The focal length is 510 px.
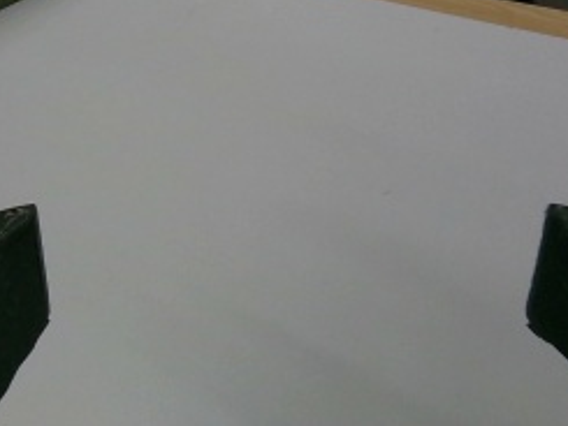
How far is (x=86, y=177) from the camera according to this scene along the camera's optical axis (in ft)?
0.949

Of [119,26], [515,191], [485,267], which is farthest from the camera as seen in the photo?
[119,26]

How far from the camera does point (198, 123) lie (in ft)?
1.065

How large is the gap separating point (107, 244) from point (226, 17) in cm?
25.6

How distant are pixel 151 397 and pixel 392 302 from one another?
112 mm

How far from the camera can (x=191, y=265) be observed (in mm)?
247

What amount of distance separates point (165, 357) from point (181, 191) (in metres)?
0.101

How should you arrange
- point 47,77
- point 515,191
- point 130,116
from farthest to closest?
point 47,77
point 130,116
point 515,191

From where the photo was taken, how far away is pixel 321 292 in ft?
0.777

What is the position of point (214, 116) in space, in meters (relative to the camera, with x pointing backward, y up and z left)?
(-0.330, 0.064, 0.047)

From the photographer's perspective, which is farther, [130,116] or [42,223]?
[130,116]

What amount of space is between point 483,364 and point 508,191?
0.108 meters

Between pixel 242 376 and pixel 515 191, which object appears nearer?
pixel 242 376

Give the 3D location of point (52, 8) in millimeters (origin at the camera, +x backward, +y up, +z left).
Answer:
(-448, 194, 219)

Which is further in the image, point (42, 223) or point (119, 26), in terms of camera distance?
point (119, 26)

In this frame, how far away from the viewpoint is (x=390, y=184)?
286 millimetres

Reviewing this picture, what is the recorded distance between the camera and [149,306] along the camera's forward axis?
230mm

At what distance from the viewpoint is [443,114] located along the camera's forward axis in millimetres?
328

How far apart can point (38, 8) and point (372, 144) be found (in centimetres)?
35.3

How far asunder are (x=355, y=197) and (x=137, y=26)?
0.867 ft

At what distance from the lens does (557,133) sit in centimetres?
31.5

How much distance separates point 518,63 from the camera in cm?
36.8

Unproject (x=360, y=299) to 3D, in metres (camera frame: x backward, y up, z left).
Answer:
(-0.234, -0.039, -0.034)
